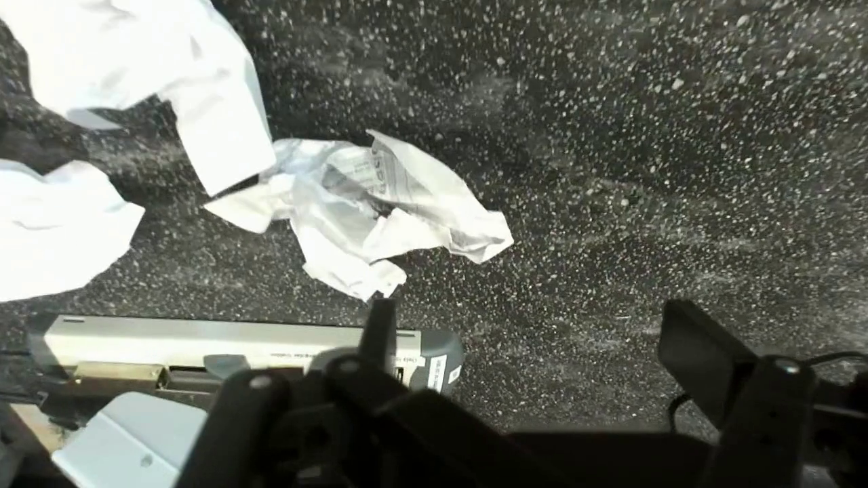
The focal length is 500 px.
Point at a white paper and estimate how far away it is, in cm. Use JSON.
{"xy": [68, 219], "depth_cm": 26.8}
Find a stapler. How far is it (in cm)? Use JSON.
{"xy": [104, 356], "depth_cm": 36.4}
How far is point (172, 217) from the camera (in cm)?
30.9
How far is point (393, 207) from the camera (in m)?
0.306
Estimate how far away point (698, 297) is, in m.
0.364
